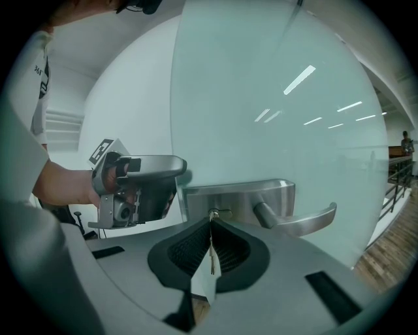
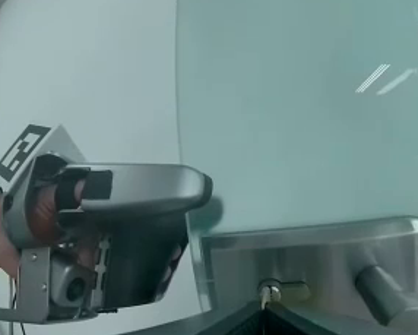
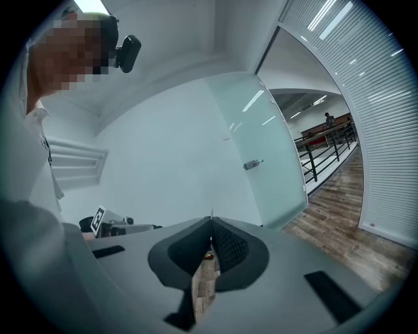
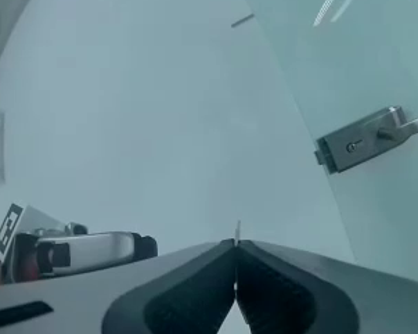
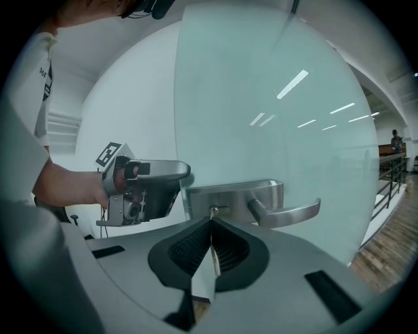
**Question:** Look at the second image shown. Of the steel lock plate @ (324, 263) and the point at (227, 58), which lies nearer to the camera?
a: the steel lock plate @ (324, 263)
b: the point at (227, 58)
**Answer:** a

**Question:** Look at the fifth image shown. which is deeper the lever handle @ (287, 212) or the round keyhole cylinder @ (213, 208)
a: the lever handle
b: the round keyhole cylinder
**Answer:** b

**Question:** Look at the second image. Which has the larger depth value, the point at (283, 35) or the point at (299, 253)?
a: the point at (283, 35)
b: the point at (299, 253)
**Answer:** a

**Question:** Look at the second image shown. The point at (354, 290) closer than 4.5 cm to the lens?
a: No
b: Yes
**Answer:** a

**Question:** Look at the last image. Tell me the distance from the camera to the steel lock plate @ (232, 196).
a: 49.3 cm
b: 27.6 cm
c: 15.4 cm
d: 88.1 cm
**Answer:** c

